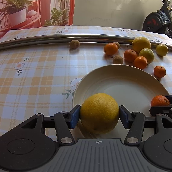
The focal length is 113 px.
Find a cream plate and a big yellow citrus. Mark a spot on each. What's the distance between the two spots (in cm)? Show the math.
Cream plate: pixel (116, 75), depth ≈ 24.6 cm
Big yellow citrus: pixel (100, 112), depth ≈ 12.3 cm
Gap in the image plane ≈ 6.0 cm
Depth gap = 24.6 - 12.3 = 12.3 cm
Total distance = √(gap in the image plane² + depth gap²) = √(6.0² + 12.3²) = 13.7 cm
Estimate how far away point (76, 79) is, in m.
0.238
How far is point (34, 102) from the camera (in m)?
0.186
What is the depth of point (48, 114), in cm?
17.5
